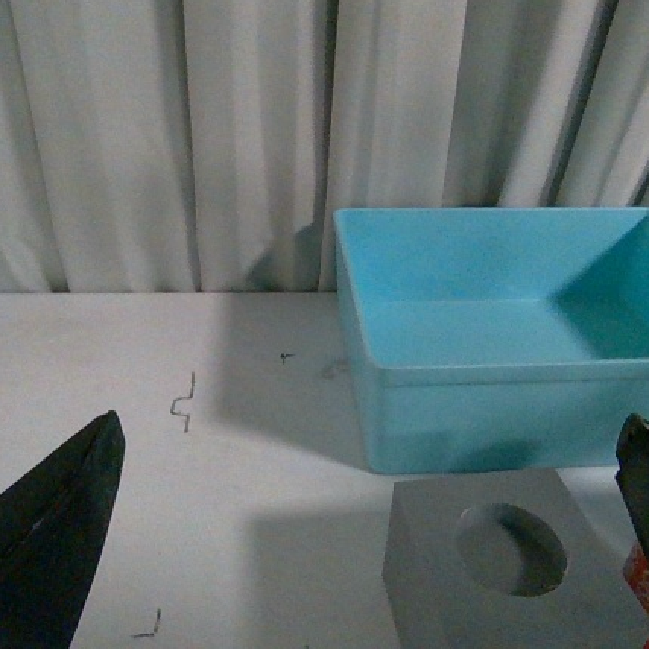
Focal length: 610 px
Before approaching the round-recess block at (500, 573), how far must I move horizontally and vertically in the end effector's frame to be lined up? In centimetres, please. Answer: Move 8.5 centimetres to the right and 18.9 centimetres down.
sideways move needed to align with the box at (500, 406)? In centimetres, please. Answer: It comes to 11.8 centimetres to the right.
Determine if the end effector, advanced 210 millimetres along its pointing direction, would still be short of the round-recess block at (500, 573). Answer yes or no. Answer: no
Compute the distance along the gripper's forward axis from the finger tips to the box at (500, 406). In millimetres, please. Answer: Still 221 millimetres.
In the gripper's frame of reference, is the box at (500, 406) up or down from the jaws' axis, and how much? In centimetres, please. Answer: The up/down offset of the box at (500, 406) from the tool axis, in the gripper frame, is 18.6 centimetres down.
